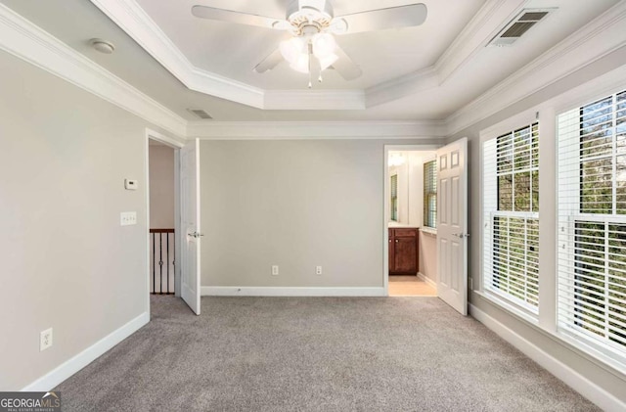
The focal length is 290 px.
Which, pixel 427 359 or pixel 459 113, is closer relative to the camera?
pixel 427 359

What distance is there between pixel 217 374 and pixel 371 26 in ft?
8.66

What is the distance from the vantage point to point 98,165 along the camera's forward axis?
8.38 feet

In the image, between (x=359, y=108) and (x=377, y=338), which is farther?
(x=359, y=108)

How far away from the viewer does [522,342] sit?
2582mm

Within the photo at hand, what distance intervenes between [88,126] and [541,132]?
12.4ft

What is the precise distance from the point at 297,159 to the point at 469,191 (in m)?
2.29

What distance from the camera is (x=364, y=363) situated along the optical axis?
241 cm

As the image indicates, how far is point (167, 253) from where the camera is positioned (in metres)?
4.64

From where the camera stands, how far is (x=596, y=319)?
1984 millimetres

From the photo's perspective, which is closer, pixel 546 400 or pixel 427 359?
pixel 546 400

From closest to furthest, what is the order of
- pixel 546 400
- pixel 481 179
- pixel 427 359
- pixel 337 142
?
pixel 546 400 → pixel 427 359 → pixel 481 179 → pixel 337 142

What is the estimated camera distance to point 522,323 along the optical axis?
260 cm

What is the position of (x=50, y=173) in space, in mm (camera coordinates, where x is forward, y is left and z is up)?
(2094, 1904, 234)

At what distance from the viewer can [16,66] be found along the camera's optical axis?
1851 mm

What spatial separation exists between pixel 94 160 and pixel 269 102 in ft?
6.26

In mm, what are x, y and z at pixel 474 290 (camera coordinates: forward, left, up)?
(3359, -1883, -978)

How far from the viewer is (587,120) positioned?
2.04m

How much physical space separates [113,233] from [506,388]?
3.52 metres

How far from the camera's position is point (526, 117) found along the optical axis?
2.54 meters

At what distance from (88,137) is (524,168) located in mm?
3859

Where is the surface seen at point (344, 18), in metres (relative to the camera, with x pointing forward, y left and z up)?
(1.58, -0.17, 1.03)

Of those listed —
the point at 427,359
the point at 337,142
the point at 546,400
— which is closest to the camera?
the point at 546,400
